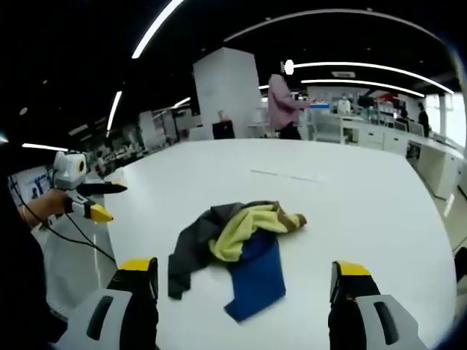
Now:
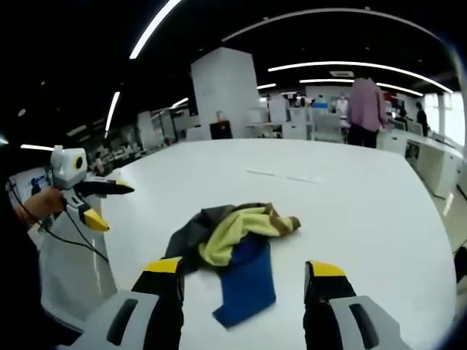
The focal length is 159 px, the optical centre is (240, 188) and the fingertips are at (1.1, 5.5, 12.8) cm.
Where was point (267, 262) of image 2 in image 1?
[276, 257]
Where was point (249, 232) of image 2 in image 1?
[259, 228]
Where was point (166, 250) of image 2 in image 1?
[176, 246]
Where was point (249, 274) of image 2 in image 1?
[259, 269]
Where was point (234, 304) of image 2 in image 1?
[244, 299]
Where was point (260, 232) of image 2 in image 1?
[269, 228]
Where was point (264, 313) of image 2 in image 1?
[274, 307]
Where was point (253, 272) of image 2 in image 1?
[263, 267]
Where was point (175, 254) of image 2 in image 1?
[184, 250]
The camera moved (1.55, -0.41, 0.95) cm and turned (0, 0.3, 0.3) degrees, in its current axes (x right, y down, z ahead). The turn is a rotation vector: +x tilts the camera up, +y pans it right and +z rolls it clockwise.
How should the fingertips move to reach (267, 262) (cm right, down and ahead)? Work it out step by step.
In image 1: (276, 257)
Lens distortion: small
With the camera's turn undone = (276, 257) rotated by (0, -0.3, -0.3) degrees = (275, 257)
Disparity in x = 275 − 267 = 8 px, too small to triangulate
Estimated depth ≈ 22.2 cm
Right of the camera ≈ 4.0 cm
Down from the camera ≈ 11.4 cm
From the fingertips = (right, down, depth) − fingertips = (4.0, 11.4, 22.2) − (1.1, 5.5, 12.8) = (2.9, 5.9, 9.4) cm
If I closed now, would that point be between the fingertips? no
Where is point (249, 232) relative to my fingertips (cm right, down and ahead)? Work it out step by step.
In image 1: (259, 228)
Lens distortion: small
With the camera's turn undone = (259, 228) rotated by (0, -0.3, -0.3) degrees = (258, 228)
Disparity in x = 258 − 249 = 9 px, too small to triangulate
Estimated depth ≈ 26.1 cm
Right of the camera ≈ 1.6 cm
Down from the camera ≈ 7.5 cm
From the fingertips = (right, down, depth) − fingertips = (1.6, 7.5, 26.1) − (1.1, 5.5, 12.8) = (0.5, 2.0, 13.3) cm
If I closed now, would that point be between the fingertips? no
